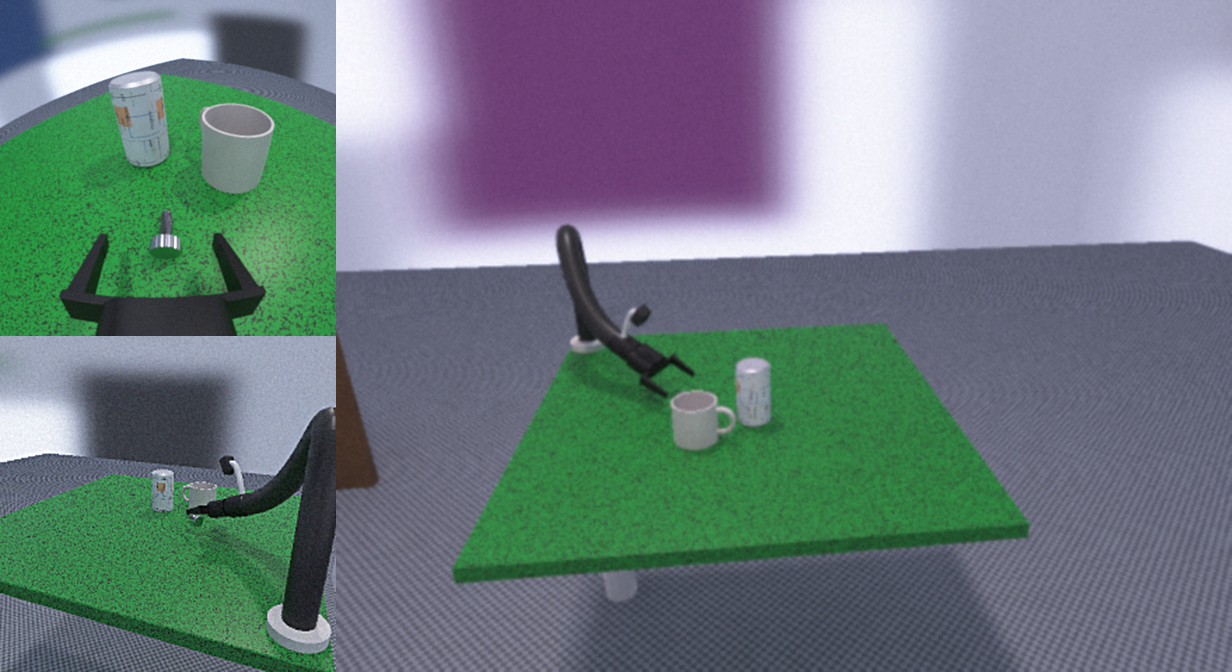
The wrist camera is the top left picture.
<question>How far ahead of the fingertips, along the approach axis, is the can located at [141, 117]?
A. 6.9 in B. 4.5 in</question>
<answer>B</answer>
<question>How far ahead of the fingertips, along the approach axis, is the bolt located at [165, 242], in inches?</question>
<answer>0.4 in</answer>
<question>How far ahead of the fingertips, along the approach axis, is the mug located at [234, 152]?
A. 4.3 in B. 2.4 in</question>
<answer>B</answer>
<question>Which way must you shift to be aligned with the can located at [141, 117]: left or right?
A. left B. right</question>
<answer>A</answer>
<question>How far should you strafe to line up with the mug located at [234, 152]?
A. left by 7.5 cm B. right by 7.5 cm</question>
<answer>B</answer>
